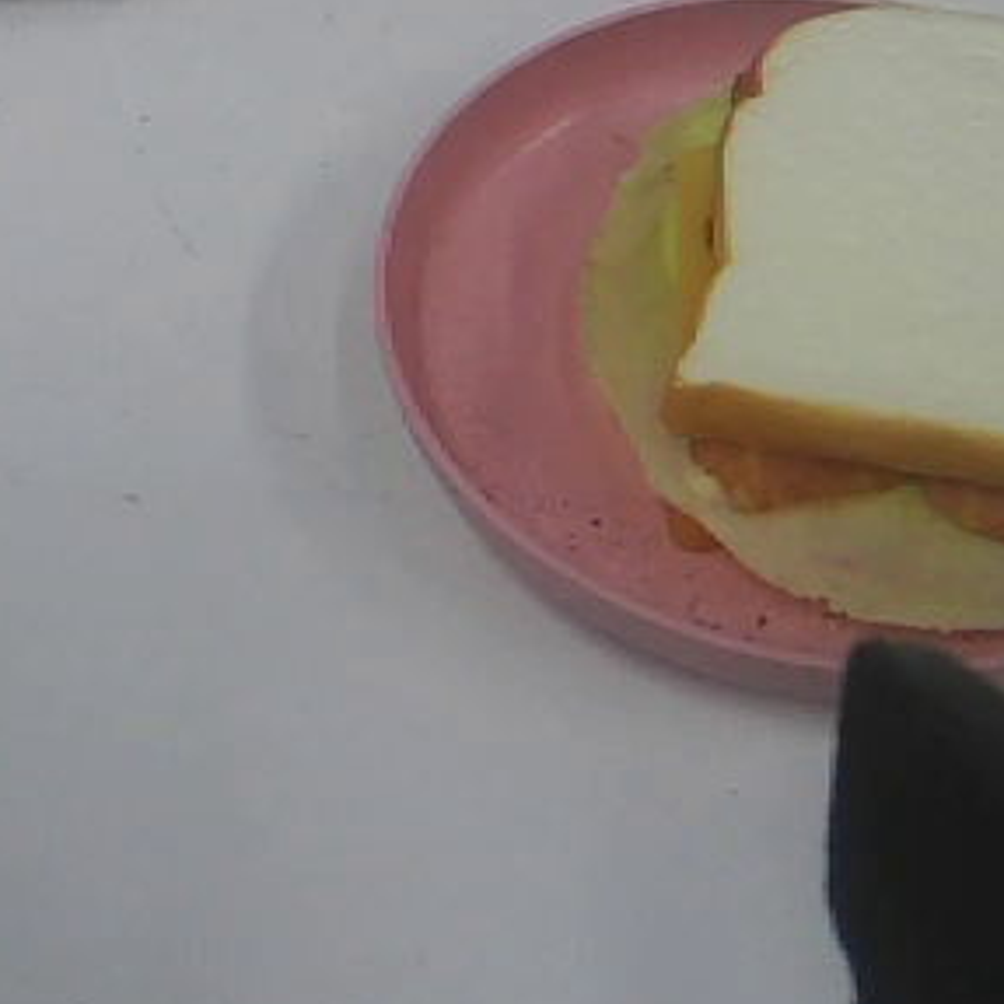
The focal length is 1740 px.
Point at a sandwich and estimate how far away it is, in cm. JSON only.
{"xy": [911, 362], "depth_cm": 37.4}
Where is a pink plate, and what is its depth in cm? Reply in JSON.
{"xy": [505, 194], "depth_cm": 46.6}
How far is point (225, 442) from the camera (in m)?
0.435
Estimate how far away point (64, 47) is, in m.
0.530
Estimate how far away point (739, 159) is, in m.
0.415
